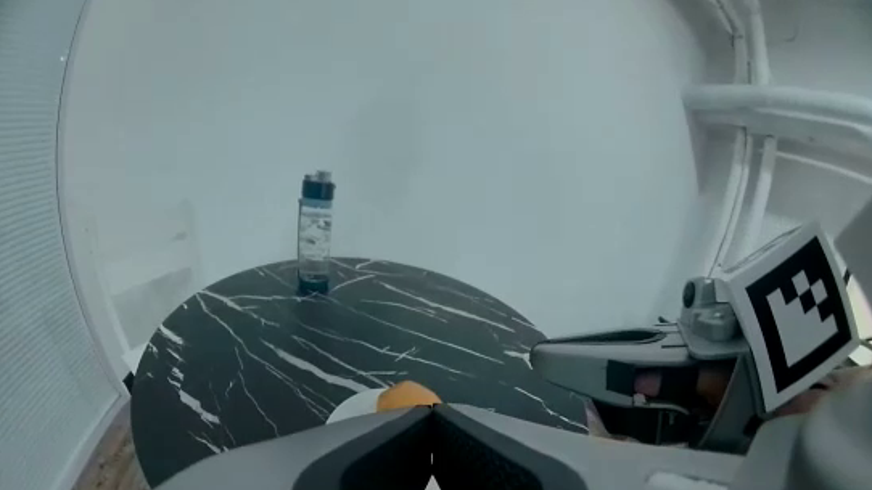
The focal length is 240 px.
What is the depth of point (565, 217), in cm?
99.5
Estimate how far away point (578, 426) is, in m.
0.316
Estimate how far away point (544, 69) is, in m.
0.727
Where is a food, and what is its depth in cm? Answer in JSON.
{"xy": [406, 397], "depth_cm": 23.9}
